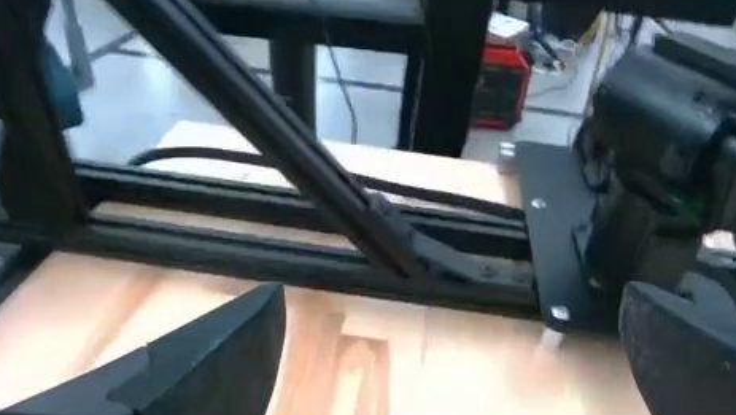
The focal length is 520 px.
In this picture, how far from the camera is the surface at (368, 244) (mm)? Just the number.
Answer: 294
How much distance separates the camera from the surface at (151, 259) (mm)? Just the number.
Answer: 326
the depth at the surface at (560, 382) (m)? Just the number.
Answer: 0.266
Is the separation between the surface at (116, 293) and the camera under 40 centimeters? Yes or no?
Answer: yes
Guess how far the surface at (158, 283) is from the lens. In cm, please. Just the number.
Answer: 31.4
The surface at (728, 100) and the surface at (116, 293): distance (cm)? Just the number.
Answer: 33.3
